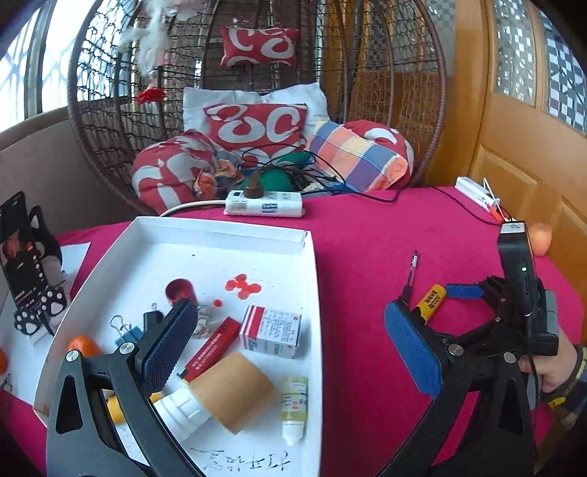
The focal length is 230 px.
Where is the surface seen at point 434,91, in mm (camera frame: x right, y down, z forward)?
(436, -448, 464)

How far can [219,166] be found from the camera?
0.554 metres

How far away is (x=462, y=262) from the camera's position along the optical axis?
0.986ft

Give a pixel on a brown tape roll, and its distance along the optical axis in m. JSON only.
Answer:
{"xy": [235, 393], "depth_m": 0.120}

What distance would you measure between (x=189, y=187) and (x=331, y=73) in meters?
0.822

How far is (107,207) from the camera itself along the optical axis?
54.1cm

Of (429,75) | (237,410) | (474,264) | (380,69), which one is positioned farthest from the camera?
(380,69)

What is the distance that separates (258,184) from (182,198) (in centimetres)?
14.4

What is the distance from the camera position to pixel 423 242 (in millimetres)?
340

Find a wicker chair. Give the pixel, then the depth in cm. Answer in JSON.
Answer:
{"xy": [214, 76], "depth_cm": 71.8}

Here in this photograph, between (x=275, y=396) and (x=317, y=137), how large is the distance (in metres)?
0.704

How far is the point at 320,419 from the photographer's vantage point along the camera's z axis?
0.114 m

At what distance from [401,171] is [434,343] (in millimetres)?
475

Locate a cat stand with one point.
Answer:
[54,300]

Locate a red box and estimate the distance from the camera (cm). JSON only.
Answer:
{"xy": [213, 349], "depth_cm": 17.5}

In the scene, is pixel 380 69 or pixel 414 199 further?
pixel 380 69

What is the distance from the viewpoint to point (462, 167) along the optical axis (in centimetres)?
55.6

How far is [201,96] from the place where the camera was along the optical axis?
2.202ft

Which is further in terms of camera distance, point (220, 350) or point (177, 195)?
point (177, 195)

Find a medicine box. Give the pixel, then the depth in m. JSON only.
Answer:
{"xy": [272, 330], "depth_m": 0.176}

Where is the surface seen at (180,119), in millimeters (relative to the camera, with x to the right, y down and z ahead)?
(-397, -437, 662)

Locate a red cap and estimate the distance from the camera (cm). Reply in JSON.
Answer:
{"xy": [180, 290], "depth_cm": 19.2}

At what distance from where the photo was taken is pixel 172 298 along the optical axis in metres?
0.184
